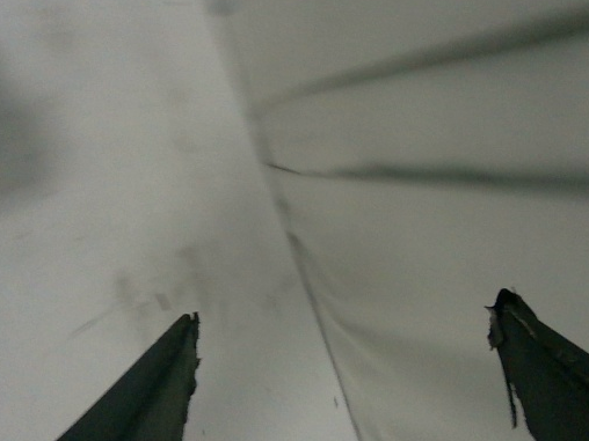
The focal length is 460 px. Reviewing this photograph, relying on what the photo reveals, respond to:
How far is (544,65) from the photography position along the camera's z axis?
0.613 ft

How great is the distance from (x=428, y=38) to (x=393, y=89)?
0.035 metres

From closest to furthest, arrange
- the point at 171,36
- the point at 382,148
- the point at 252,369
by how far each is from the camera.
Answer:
the point at 382,148 → the point at 171,36 → the point at 252,369

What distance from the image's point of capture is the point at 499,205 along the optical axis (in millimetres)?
241

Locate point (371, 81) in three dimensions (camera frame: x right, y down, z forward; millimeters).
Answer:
(42, -77, 253)

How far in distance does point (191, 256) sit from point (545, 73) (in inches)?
10.83

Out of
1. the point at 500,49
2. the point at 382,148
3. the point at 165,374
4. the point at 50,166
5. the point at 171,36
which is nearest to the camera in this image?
the point at 165,374

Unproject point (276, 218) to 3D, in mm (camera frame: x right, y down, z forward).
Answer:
(-17, -2, 431)

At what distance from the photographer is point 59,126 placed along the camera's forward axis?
305 mm

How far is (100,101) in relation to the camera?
32.5 centimetres

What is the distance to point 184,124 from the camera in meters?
0.370

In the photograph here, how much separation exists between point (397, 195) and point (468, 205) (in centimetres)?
4.8

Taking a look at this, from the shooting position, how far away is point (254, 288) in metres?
0.413

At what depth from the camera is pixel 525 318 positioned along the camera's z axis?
0.297 ft

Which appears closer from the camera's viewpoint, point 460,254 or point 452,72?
point 452,72

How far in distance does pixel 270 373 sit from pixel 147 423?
1.195ft

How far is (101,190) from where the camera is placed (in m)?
0.323

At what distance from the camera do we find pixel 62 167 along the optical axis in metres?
0.305

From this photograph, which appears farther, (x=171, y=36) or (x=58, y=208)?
(x=171, y=36)

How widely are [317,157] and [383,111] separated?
0.082m

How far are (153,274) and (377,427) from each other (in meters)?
0.301

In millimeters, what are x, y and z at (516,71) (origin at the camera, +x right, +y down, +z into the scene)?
(95, -64, 196)

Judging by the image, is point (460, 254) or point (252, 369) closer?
point (460, 254)
